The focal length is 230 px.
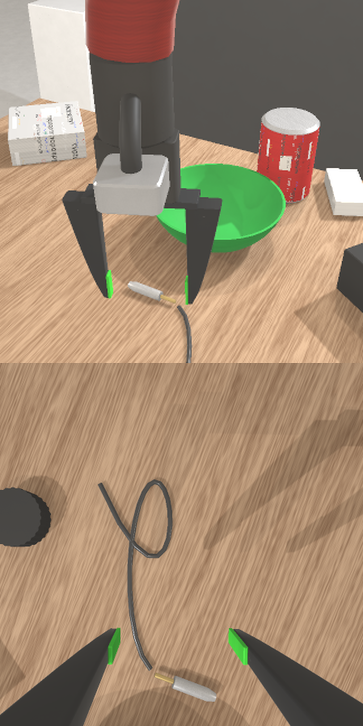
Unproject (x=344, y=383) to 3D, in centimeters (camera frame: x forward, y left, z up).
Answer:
(22.0, -14.0, 14.1)

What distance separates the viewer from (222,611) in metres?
0.210

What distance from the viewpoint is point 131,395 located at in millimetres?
207

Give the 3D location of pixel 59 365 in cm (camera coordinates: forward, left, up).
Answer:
(20.3, 11.4, 16.6)

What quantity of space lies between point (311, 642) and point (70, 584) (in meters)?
0.225

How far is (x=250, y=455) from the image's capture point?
0.701 ft

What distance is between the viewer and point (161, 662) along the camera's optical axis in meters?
0.206

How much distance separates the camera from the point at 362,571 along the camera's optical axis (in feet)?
0.719

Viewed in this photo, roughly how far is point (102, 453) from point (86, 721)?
24.9 centimetres

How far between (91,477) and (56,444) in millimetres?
46

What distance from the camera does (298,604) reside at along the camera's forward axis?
0.215m

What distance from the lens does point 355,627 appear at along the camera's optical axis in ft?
0.715

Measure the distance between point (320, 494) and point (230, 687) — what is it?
191 millimetres

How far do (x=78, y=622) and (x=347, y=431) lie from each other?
0.296 meters

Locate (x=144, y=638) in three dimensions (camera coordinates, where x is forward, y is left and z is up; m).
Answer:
(0.205, 0.035, -0.086)

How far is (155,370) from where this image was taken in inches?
8.23

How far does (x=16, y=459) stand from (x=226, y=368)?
0.688ft

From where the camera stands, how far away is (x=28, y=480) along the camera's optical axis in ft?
0.654
